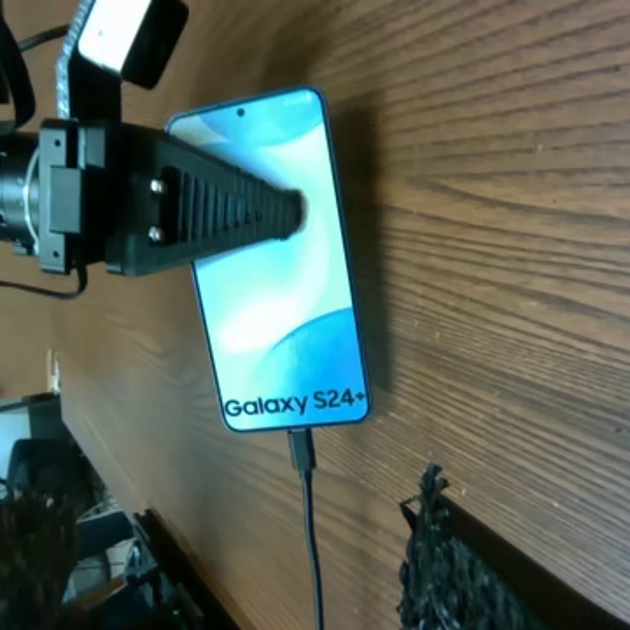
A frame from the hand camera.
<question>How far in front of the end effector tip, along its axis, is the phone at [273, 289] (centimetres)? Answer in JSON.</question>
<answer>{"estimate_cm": 17.3}</answer>
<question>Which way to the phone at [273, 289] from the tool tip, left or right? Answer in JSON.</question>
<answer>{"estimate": "right"}</answer>
